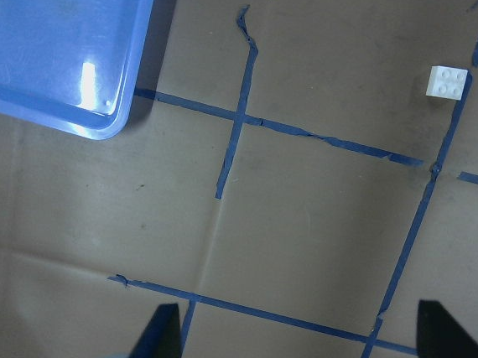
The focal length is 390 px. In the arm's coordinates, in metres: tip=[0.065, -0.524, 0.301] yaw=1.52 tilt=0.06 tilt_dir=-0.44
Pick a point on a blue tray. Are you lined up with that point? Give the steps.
Blue tray: pixel (73, 27)
Going straight down, the gripper lands at: (283, 176)
Error right in the image ≈ -0.229 m
Error up in the image ≈ 0.174 m
Image right, in the arm's axes = (cos(yaw), sin(yaw)) = (cos(1.52), sin(1.52)) = (0.051, 0.999)
Image up, in the arm's axes = (-sin(yaw), cos(yaw)) = (-0.999, 0.051)
Move = error right · image right + error up · image up = -0.229 · (0.051, 0.999) + 0.174 · (-0.999, 0.051) = (-0.186, -0.220) m
New position = tip + move = (0.065, -0.524) + (-0.186, -0.220) = (-0.121, -0.744) m
Distance to move = √((-0.186)² + (-0.220)²) = 0.288 m
Lined up (within 0.02 m)? 0.288 ≥ 0.02, so no
